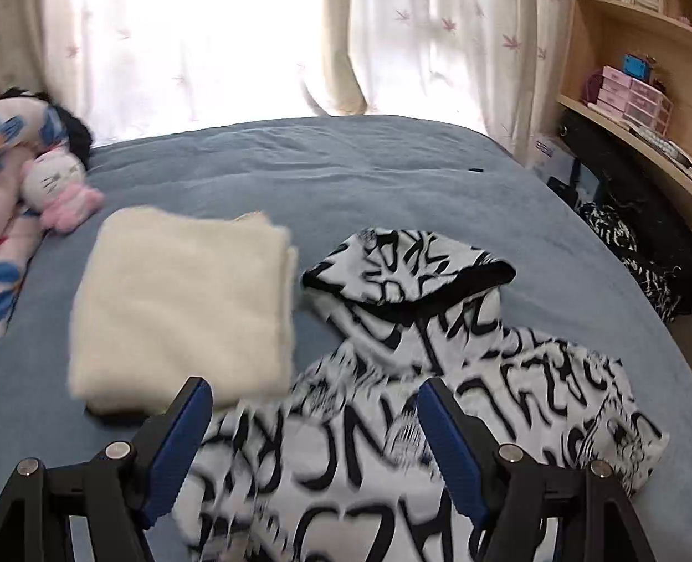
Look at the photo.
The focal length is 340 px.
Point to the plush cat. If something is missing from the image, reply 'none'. (57,189)
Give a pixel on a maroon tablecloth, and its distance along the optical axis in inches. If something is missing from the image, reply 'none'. none
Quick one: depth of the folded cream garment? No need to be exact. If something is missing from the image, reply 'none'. approximately 15 in
